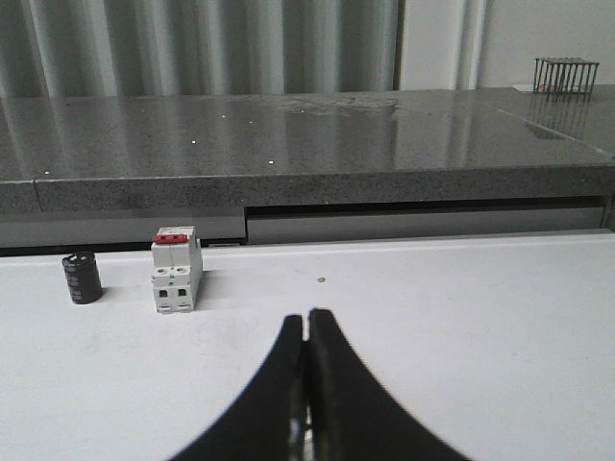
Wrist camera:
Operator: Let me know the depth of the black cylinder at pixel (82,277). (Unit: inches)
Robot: Approximately 18.5 inches.
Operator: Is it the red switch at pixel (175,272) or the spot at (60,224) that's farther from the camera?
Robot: The spot at (60,224).
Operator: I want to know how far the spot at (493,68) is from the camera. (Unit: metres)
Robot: Approximately 1.116 metres.
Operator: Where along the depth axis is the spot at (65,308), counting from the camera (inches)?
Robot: Approximately 18.7 inches.
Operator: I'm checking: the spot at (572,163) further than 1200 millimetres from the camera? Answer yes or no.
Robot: No.
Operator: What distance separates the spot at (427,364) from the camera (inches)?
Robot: Approximately 15.5 inches.
